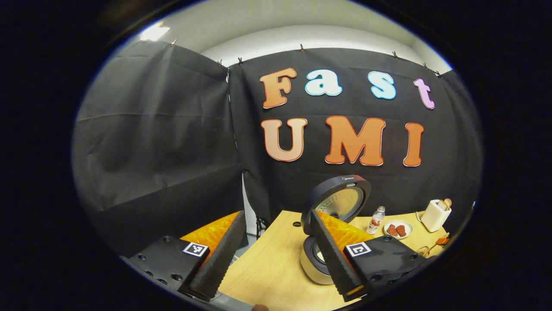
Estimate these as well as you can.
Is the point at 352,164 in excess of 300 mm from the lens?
yes

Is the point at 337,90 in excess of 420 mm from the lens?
yes

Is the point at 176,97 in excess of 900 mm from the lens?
no

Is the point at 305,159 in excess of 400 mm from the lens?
yes

